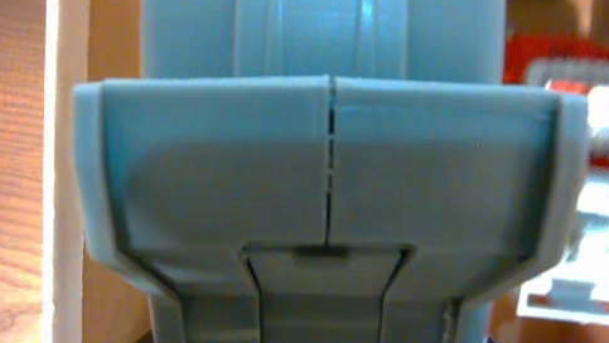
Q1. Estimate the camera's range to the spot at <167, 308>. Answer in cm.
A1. 5.7 centimetres

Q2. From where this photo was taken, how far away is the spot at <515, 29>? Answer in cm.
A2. 18.4 centimetres

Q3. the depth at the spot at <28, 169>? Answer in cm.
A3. 22.2 centimetres

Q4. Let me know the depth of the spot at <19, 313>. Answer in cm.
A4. 22.9 centimetres

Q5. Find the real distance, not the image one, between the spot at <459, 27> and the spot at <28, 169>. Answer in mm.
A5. 237 millimetres

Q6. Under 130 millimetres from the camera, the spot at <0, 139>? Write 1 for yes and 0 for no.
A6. 0

